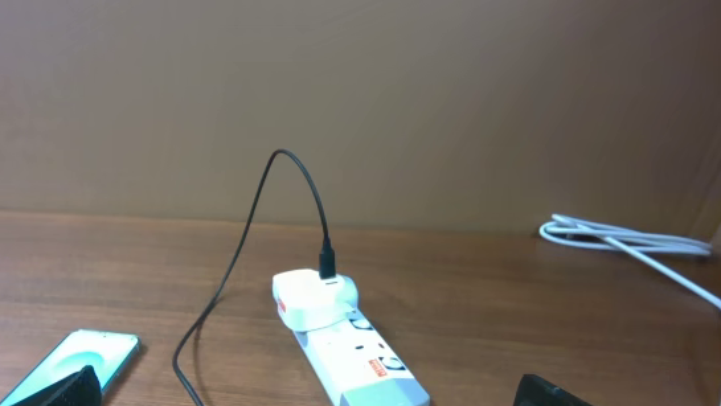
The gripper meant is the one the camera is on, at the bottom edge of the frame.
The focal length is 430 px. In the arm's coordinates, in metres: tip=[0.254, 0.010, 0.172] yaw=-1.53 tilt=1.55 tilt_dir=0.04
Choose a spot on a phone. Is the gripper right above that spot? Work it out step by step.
Phone: pixel (101, 349)
Where the gripper would land: below the image
Error right in the image ≈ -0.173 m
Error up in the image ≈ 0.219 m
Image right, in the arm's axes = (cos(yaw), sin(yaw)) = (cos(-1.53), sin(-1.53)) = (0.041, -0.999)
Image up, in the arm's axes = (-sin(yaw), cos(yaw)) = (0.999, 0.041)
Move = error right × image right + error up × image up = -0.173 × (0.041, -0.999) + 0.219 × (0.999, 0.041) = (0.212, 0.182) m
Goal = tip + move = (0.254, 0.010) + (0.212, 0.182) = (0.466, 0.192) m
Length of the move = √(0.212² + 0.182²) = 0.279 m
Lined up (within 0.02 m)? 0.279 ≥ 0.02, so no
